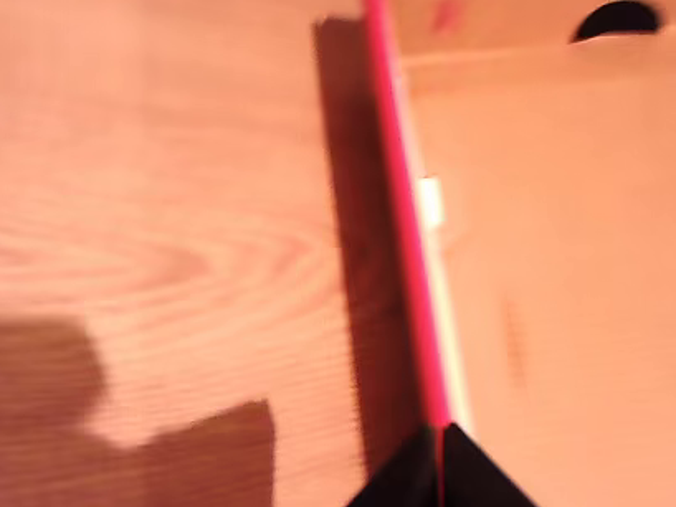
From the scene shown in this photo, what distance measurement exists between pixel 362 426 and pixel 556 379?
70 mm

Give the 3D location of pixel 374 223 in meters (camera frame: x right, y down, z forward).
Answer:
(0.015, -0.012, 0.304)

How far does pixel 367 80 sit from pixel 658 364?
6.90 inches

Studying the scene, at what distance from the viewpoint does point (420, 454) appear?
0.114m

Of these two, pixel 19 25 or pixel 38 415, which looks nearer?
pixel 38 415

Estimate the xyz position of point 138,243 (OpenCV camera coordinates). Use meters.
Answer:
(-0.066, -0.003, 0.258)

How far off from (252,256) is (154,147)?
51mm

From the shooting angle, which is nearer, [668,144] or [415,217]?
[415,217]

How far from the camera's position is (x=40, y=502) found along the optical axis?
0.212 m

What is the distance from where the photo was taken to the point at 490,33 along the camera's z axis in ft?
1.063

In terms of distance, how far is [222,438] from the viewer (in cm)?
24.0

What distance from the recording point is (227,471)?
0.773 ft

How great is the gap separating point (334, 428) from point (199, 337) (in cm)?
5.5

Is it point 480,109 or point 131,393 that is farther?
point 480,109

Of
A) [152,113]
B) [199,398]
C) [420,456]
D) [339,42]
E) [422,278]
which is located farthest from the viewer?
[339,42]

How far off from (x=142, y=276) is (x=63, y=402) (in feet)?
0.156

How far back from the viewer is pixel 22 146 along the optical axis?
257 millimetres

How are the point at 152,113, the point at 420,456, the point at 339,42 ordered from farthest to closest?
the point at 339,42 → the point at 152,113 → the point at 420,456

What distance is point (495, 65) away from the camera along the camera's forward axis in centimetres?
32.7

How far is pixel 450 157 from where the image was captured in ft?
0.987

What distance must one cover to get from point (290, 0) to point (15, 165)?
0.473 feet

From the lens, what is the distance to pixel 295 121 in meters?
0.310

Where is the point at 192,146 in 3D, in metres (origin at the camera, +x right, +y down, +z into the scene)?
(-0.053, -0.039, 0.284)
